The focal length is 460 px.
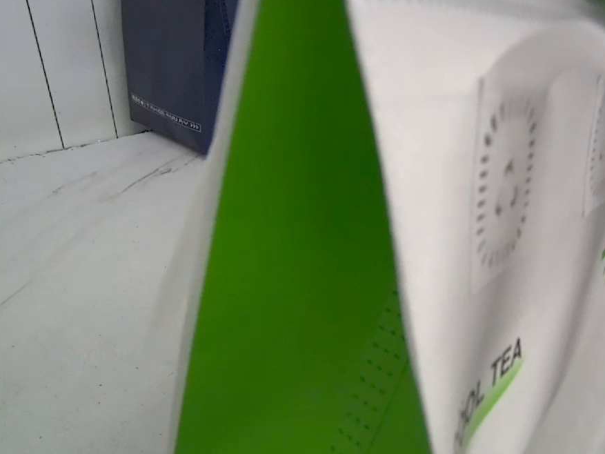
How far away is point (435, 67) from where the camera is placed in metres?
0.060

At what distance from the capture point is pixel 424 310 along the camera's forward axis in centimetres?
6.4

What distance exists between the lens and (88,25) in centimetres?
60.8

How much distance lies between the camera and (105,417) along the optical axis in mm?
303

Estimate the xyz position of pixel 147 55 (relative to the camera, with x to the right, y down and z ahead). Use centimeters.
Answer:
(-15.4, -17.1, 59.6)

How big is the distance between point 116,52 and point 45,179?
0.595 ft

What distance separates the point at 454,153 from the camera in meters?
0.063

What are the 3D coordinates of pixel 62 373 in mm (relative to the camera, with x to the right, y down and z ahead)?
(-136, 85, 331)

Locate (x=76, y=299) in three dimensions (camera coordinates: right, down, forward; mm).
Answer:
(-149, 50, 388)

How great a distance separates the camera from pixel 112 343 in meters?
0.351

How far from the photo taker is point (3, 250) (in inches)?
17.07

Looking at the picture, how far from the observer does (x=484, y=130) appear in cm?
6.8

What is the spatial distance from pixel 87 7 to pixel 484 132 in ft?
2.019

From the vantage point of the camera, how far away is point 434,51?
60 millimetres
